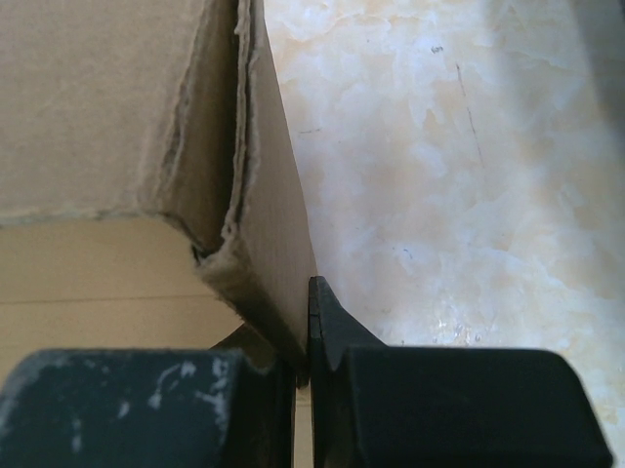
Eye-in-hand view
closer to viewer point (231, 59) vs point (174, 275) - point (231, 59)
distance from camera to point (37, 390) - 3.1cm
straight-line distance point (231, 59) to point (394, 159) - 16.7cm
point-to-point distance point (174, 275)–point (422, 80) - 18.3cm
measured depth of point (422, 80) - 23.1cm
distance point (37, 390) to point (342, 243) - 19.6cm
point (394, 159) distance to camera - 22.6cm
